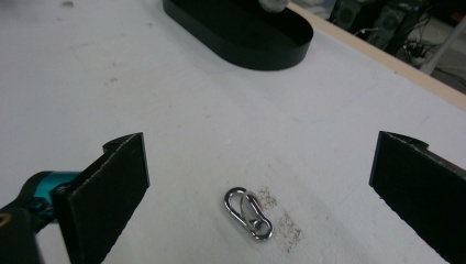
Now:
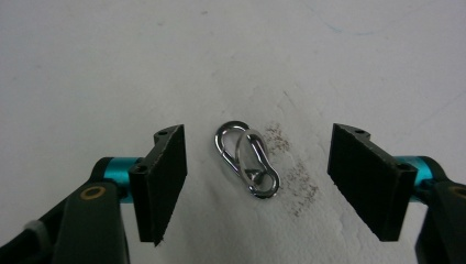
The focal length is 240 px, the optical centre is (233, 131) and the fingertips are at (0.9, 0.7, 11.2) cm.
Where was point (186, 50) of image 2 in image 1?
[198, 142]
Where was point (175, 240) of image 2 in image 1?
out of view
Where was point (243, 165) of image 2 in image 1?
[246, 216]
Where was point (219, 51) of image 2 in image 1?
[220, 141]
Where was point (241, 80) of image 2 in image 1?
[237, 159]
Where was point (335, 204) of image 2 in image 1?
[315, 240]
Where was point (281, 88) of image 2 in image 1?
[266, 162]
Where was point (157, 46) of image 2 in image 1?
[178, 141]
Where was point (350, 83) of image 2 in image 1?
[312, 154]
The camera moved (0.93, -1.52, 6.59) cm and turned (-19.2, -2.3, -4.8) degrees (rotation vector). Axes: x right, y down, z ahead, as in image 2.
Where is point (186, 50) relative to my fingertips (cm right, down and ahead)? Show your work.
In image 1: (198, 142)
Lens distortion: small
Corrected for the turn = (198, 142) rotated by (19.2, 2.3, 4.8) degrees = (209, 57)
Parallax in x = 209 - 186 = 23 px
Pixels from centre = 209 - 233 = -24 px
Depth = (focal length × move right - pixels from centre × move ahead) / parallax = (240 × 0.93 - (-24) × 6.59) / 23 = (223.2 - (-158.16)) / 23 = 381.36 / 23 = 16.6 cm
Right of the camera = (x - centre x) × depth / focal length = (186 - 233) × 16.6 / 240 = -3.3 cm
Down from the camera = (y - centre y) × depth / focal length = (50 - 131) × 16.6 / 240 = -5.6 cm
From the fingertips = (right, down, depth) - fingertips = (-3.3, -5.6, 16.6) - (0.9, 0.7, 11.2) = (-4.2, -6.3, 5.4) cm
Is that point where the fingertips would close? no
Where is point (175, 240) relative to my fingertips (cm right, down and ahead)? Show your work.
In image 1: out of view, so can't triangulate
Estimated depth ≈ 12.0 cm
Right of the camera = (x - centre x) × depth / focal length = (175 - 233) × 12.0 / 240 = -2.9 cm
Down from the camera = (y - centre y) × depth / focal length = (240 - 131) × 12.0 / 240 = 5.5 cm
From the fingertips = (right, down, depth) - fingertips = (-2.9, 5.5, 12.0) - (0.9, 0.7, 11.2) = (-3.8, 4.8, 0.8) cm
Is that point where the fingertips would close? no
